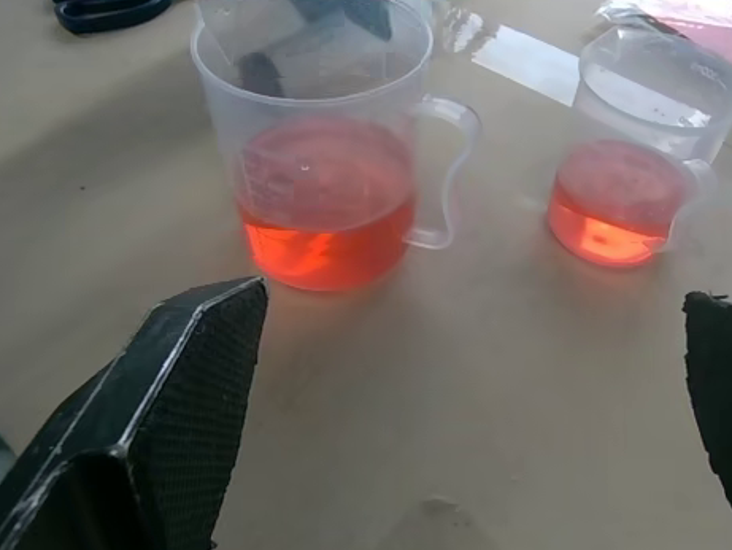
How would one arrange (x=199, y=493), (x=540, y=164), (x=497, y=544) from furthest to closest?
1. (x=540, y=164)
2. (x=497, y=544)
3. (x=199, y=493)

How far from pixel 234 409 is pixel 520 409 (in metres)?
0.179

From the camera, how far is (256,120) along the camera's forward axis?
23.0cm

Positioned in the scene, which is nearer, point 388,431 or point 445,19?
point 388,431

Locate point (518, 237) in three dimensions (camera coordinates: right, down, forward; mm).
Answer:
(75, -19, 310)

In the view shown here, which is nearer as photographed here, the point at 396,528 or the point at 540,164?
the point at 396,528

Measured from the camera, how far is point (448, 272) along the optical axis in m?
0.295

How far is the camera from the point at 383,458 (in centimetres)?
23.4

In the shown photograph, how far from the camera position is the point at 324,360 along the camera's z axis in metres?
0.264

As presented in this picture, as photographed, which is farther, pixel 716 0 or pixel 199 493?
pixel 716 0

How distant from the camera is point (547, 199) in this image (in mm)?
327

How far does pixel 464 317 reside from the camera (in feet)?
0.909

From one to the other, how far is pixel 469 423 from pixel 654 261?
0.429 ft

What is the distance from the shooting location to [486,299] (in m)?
0.283

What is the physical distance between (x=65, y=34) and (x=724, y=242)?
437mm

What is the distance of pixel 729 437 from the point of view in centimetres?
8.2

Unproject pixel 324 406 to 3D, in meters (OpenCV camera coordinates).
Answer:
(-0.017, 0.051, 0.249)

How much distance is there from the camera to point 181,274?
0.978ft

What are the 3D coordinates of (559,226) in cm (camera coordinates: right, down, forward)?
(9.4, -2.4, 30.3)

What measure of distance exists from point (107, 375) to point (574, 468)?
199mm

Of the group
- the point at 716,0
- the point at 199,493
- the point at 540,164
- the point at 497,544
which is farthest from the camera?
the point at 716,0

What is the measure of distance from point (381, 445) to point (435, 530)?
0.122 ft

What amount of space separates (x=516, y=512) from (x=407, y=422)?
0.173 ft
